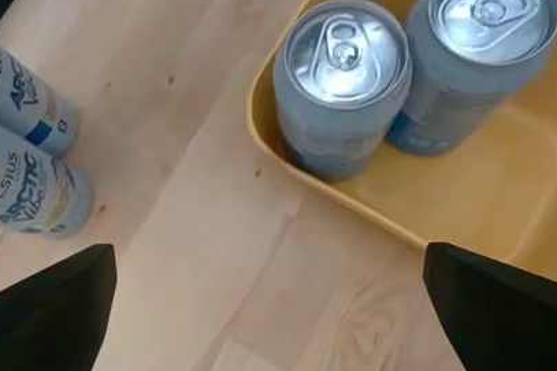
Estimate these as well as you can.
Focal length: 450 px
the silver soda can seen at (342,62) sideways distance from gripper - right 4cm
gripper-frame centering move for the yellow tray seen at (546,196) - right 19cm and down 5cm
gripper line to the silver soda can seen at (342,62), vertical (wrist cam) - up 4cm
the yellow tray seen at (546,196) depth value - 29cm
